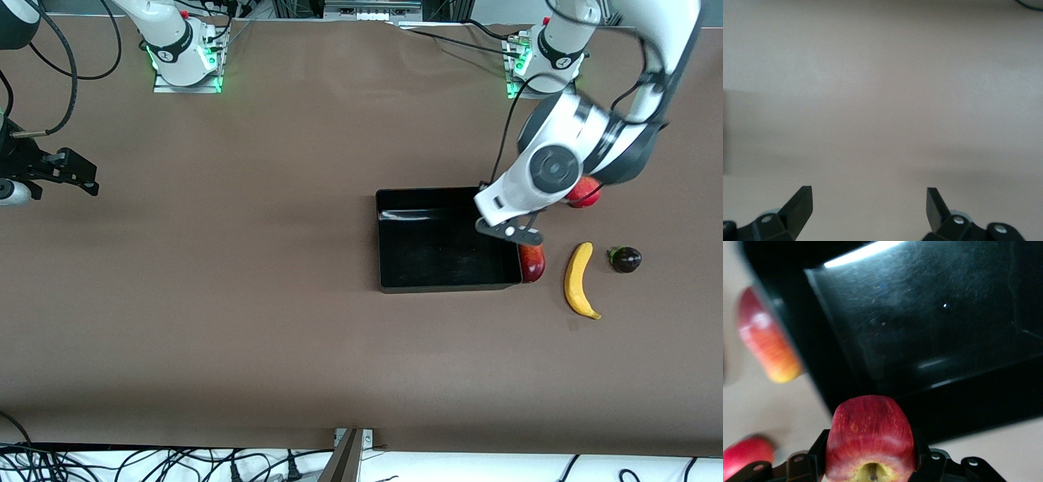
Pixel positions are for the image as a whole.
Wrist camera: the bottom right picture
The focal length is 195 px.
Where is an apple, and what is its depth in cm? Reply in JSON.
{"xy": [870, 440], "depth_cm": 11.8}
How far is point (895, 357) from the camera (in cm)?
28.1
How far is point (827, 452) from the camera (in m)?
0.126
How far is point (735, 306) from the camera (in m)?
0.258
